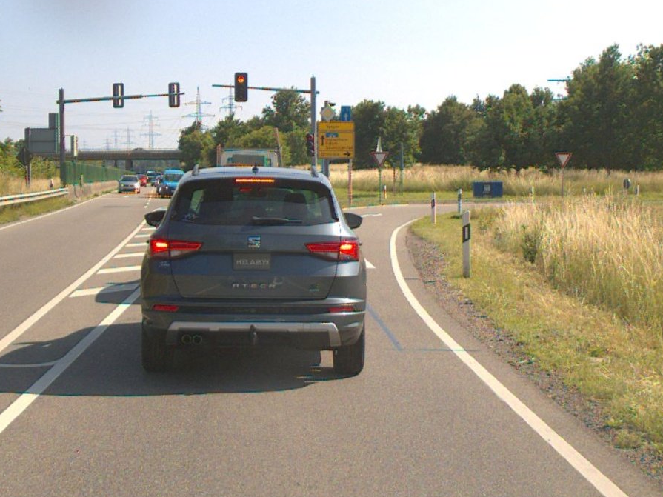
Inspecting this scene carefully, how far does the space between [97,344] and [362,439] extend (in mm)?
4584

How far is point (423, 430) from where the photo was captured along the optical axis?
7560 millimetres

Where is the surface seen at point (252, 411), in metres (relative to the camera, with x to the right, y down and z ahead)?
(-0.52, 1.03, 8.00)

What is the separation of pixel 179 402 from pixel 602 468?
3049mm

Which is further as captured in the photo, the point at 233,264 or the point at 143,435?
the point at 233,264

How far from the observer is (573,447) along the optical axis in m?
7.15

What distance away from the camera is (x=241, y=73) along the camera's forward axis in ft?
194

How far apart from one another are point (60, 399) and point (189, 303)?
118 centimetres

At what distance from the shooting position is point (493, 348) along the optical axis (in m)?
11.3

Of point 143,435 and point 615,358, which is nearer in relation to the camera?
point 143,435

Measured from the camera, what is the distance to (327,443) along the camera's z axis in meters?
7.26

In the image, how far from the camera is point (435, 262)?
2305 centimetres

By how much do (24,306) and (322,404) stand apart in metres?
6.95

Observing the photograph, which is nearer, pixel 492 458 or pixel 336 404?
pixel 492 458

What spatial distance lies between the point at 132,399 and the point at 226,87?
51835mm

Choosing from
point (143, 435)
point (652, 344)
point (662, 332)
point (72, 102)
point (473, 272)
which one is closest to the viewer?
point (143, 435)

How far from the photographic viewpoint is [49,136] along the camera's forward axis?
62471 millimetres

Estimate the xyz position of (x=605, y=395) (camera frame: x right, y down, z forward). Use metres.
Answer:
(2.03, 1.04, 9.04)

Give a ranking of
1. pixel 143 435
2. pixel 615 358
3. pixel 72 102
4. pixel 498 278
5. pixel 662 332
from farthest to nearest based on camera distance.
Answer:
pixel 72 102
pixel 498 278
pixel 662 332
pixel 615 358
pixel 143 435

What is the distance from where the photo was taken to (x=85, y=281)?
691 inches

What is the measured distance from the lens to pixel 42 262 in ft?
70.3

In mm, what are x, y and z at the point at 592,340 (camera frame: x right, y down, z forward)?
(2614, 875, 12184)

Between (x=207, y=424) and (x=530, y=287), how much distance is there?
1121 cm
